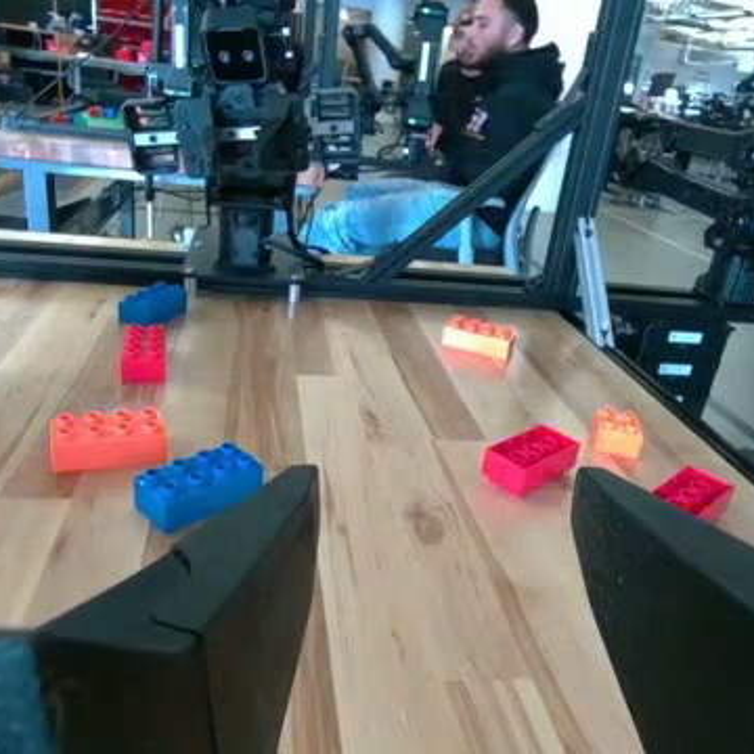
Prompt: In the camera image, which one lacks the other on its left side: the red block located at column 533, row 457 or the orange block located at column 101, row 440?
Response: the orange block

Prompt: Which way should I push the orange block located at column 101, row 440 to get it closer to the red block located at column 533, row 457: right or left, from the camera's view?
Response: right

